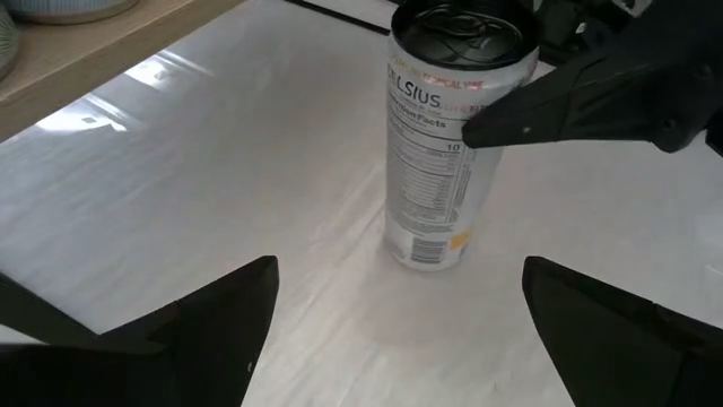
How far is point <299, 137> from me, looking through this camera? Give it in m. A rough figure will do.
0.32 m
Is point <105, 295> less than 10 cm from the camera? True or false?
false
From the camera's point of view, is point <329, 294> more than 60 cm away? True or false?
false
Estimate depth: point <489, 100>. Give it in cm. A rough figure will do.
14 cm
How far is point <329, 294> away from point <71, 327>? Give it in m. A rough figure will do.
0.15 m
